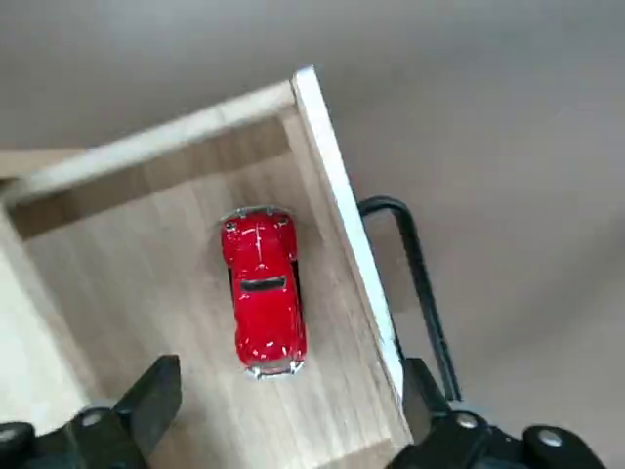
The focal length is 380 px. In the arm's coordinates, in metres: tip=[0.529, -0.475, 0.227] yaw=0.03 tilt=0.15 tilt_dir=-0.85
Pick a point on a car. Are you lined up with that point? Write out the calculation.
Car: pixel (259, 243)
Going straight down, the gripper lands at: (290, 296)
Gap right in the picture ≈ -0.017 m
Gap up in the picture ≈ 0.032 m
Picture right, in the arm's axes = (cos(yaw), sin(yaw)) = (cos(0.03), sin(0.03)) = (1.000, 0.030)
Picture up, in the arm's axes = (-sin(yaw), cos(yaw)) = (-0.030, 1.000)
Move = gap right * picture right + gap up * picture up = -0.017 * (1.000, 0.030) + 0.032 * (-0.030, 1.000) = (-0.018, 0.031) m
Target = tip + move = (0.529, -0.475) + (-0.018, 0.031) = (0.511, -0.444) m
Distance to move = sqrt((-0.018)^2 + 0.031^2) = 0.036 m
Lined up (within 0.02 m)? 0.036 >= 0.02, so no
